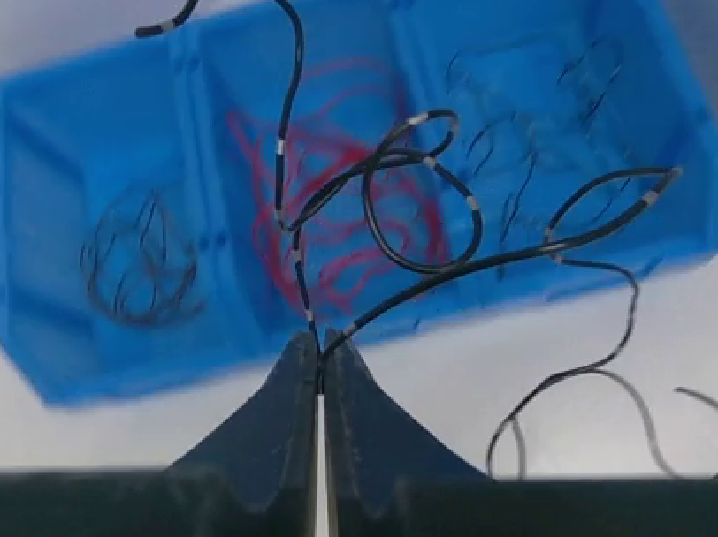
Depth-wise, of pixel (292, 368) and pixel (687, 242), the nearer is pixel (292, 368).
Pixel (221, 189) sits 17.2in from the camera.
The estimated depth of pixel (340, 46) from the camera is 20.3in.
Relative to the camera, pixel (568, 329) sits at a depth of 19.0in.
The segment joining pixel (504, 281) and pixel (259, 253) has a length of 6.7in.
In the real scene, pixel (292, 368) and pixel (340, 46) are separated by 17.2in, point to point.
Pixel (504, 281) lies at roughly 17.4in from the camera.
